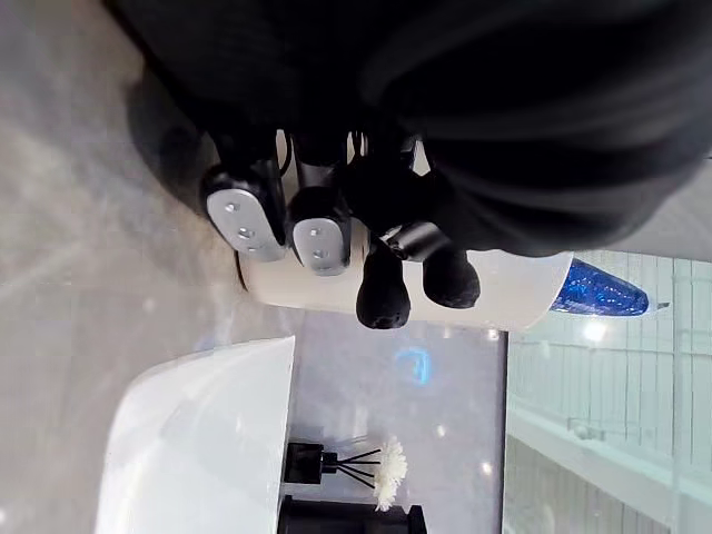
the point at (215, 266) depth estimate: 5 inches
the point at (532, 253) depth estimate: 3 inches
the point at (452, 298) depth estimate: 4 inches
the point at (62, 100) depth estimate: 2 inches
